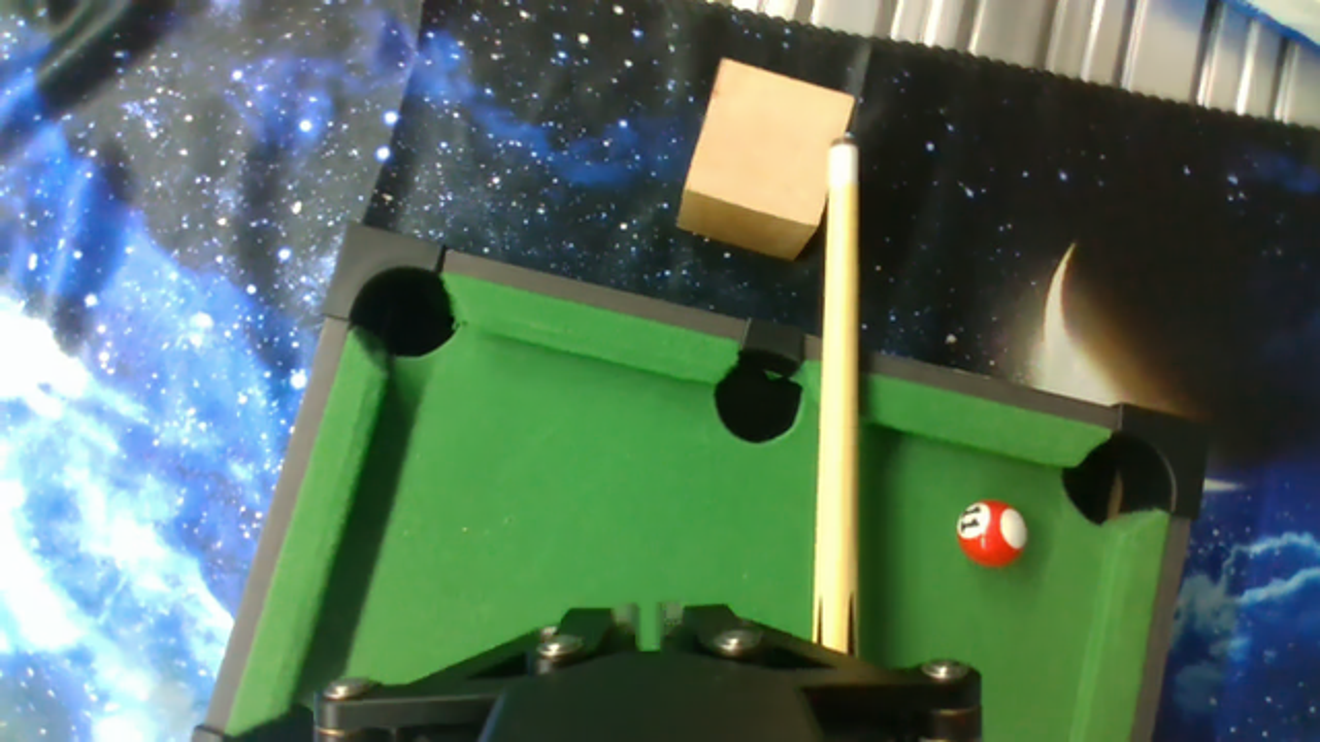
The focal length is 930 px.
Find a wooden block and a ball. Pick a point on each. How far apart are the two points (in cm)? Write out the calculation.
Wooden block: pixel (776, 116), depth ~ 38.6 cm
Ball: pixel (993, 526), depth ~ 34.9 cm
Offset across the image ~ 18.0 cm
Depth offset = 38.6 - 34.9 = 3.7 cm
Distance = sqrt(offset across the image**2 + depth offset**2) = sqrt(18.0**2 + 3.7**2) = 18.4 cm
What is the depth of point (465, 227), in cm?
43.5
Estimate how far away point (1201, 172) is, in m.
0.452
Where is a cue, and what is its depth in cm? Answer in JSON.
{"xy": [840, 326], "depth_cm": 35.3}
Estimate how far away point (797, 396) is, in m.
0.385
